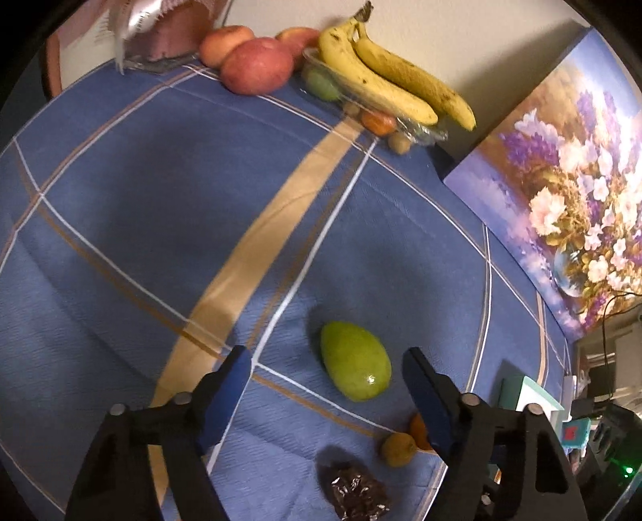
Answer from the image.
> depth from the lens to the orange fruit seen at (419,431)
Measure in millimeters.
It's 143 millimeters away.
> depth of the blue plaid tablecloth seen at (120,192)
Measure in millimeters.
It's 123 millimeters away.
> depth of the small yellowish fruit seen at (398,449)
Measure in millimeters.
It's 133 millimeters away.
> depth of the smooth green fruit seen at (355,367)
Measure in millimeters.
It's 126 millimeters away.
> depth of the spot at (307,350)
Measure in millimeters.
It's 147 millimeters away.
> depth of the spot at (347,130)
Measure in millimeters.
It's 233 millimeters away.
